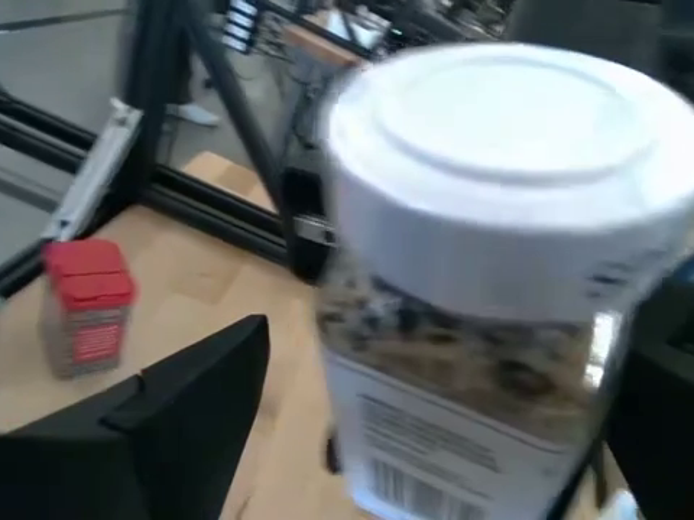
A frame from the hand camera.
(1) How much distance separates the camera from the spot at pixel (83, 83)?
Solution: 222 centimeters.
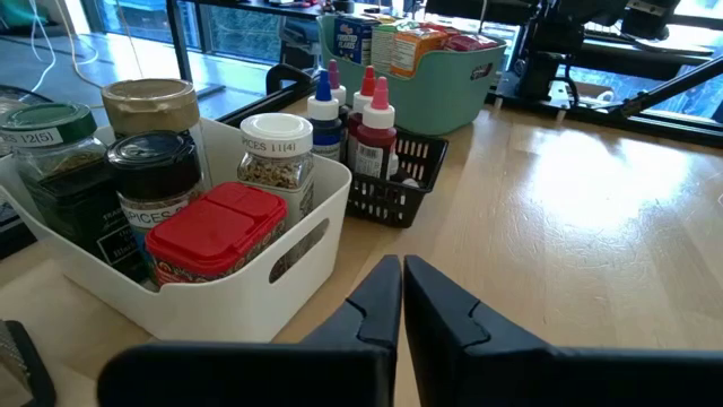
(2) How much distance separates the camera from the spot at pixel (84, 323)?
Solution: 23 centimeters.
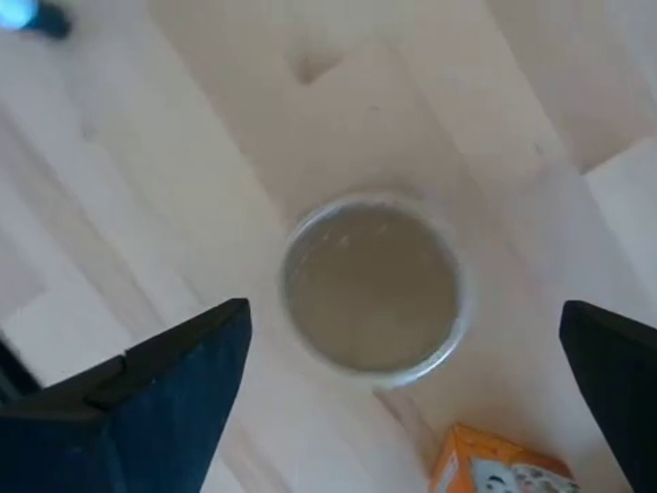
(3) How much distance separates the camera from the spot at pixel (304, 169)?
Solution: 23 centimeters.
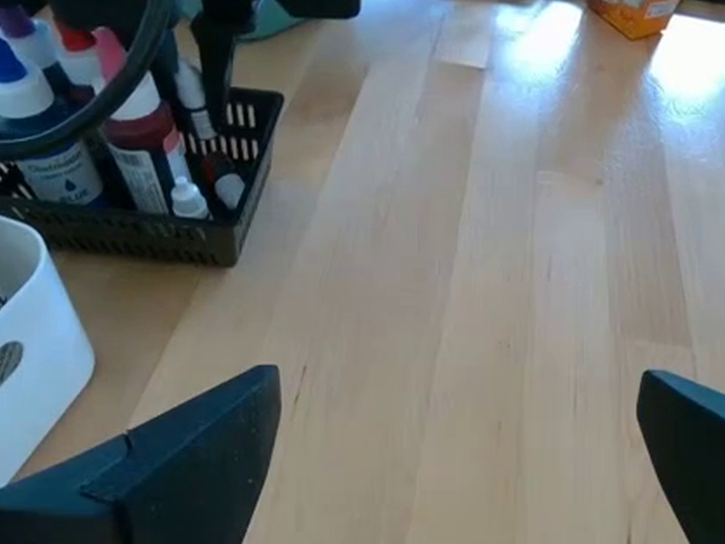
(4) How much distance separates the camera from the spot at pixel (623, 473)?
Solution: 26 centimeters.
